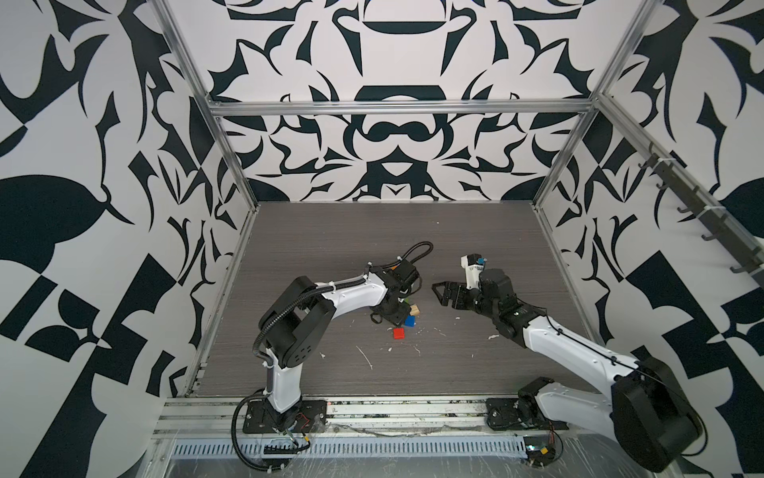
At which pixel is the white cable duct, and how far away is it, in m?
(465, 447), 0.715 m
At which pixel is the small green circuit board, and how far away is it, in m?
(540, 451), 0.715 m
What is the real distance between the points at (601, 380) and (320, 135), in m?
0.991
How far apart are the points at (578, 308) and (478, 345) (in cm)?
38.8
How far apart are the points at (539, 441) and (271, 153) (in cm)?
117.9
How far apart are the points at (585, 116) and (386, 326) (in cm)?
91.0
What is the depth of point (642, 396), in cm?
41.4
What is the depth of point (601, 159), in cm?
92.8
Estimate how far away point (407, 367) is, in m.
0.840
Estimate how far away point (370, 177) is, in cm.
117.9
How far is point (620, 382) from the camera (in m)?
0.432
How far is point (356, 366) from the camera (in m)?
0.837
